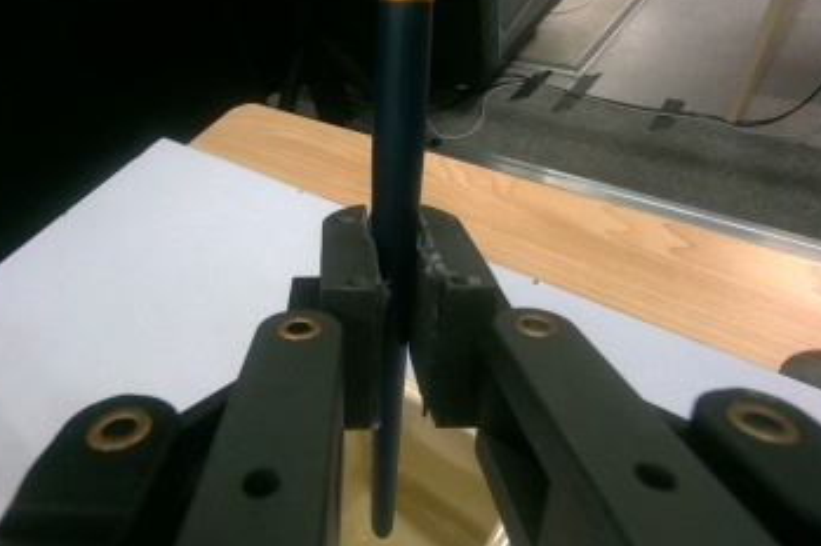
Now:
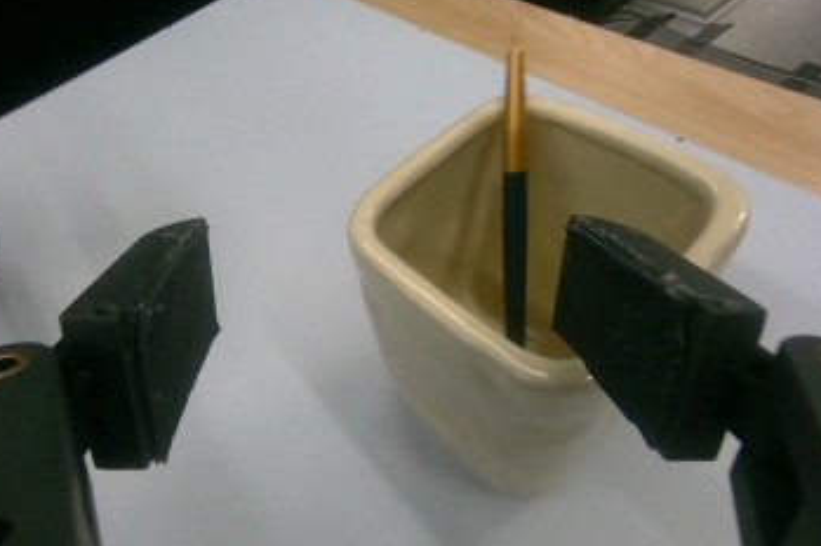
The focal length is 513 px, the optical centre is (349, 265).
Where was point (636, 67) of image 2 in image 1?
[495, 198]
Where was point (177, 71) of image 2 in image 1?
[75, 263]
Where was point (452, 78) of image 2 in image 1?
hidden
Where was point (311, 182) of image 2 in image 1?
[213, 374]
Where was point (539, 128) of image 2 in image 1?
hidden
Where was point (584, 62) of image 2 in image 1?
[451, 198]
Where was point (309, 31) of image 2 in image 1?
[198, 204]
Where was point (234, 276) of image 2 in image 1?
hidden
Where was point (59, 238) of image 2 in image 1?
out of view
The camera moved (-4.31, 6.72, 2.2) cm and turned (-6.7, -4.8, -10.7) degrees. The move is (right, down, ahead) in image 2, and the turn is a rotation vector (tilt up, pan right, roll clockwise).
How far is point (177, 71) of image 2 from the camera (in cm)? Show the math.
Same point in image 1: (75, 263)
Lens distortion: small
Without the rotation = (75, 263) rotated by (6.7, 4.8, 10.7) degrees = (135, 159)
Disparity in y = 159 - 71 = 88 px
Pixels from centre = 159 - 265 = -106 px
Depth = (focal length * move down - pixels from centre * move ahead) / disparity = (513 * 6.72 - (-106) * 2.2) / 88 = (3447.36 - (-233.2)) / 88 = 3680.56 / 88 = 41.8 cm
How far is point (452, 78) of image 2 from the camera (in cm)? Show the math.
Same point in image 1: hidden, so can't triangulate
Depth by eye ≈ 34.9 cm
